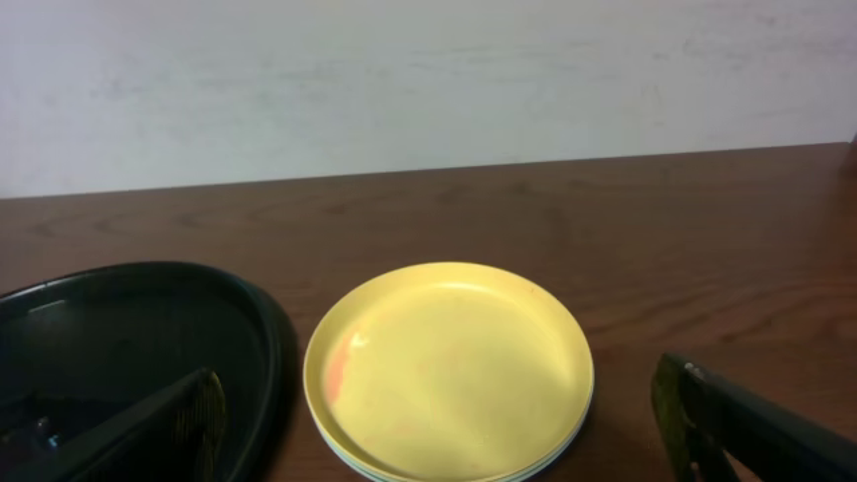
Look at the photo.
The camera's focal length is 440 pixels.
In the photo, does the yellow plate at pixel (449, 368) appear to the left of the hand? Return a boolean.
false
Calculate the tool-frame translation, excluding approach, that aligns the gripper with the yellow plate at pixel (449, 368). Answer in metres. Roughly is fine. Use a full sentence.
To line the gripper up with the yellow plate at pixel (449, 368) in its own frame, it should move 0.02 metres right and 0.13 metres down.
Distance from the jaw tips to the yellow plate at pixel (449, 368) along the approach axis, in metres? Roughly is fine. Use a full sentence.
The yellow plate at pixel (449, 368) lies ahead of the gripper tips, along the gripper axis, by 0.16 metres.
